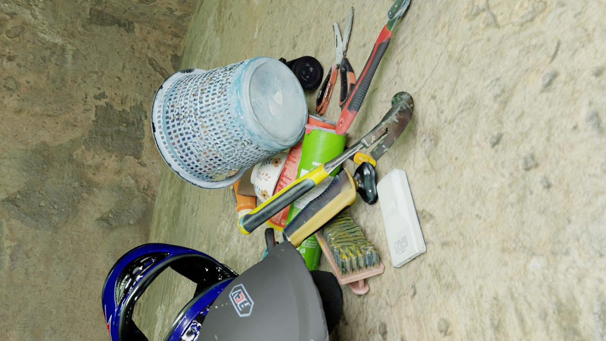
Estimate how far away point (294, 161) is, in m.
0.749
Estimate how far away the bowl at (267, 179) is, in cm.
85.7
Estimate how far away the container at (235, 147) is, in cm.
117.5
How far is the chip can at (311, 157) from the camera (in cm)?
70.9
